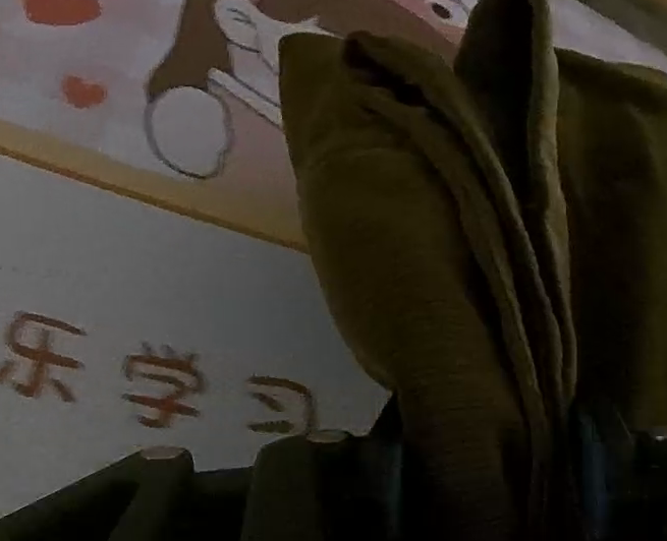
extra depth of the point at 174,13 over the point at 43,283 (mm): 93
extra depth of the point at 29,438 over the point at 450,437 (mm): 73
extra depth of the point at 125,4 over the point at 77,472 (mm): 108
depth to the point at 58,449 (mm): 190
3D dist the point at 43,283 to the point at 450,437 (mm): 146
